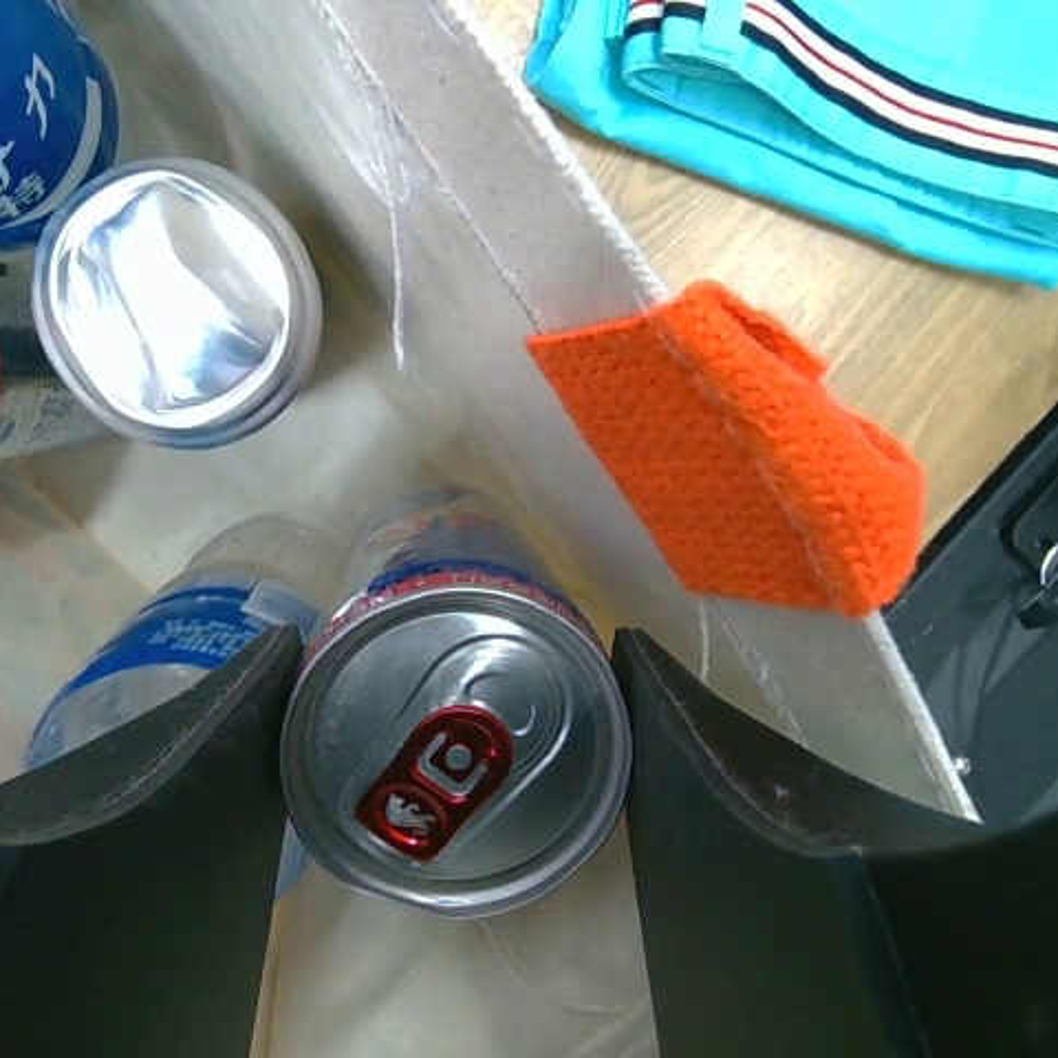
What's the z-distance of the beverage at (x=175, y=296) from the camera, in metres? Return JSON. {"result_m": 0.164}
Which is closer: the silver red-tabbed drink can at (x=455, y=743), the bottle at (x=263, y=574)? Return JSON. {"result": "silver red-tabbed drink can"}
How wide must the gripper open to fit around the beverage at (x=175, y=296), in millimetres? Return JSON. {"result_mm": 53}
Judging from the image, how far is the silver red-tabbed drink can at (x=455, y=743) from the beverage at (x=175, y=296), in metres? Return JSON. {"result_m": 0.104}
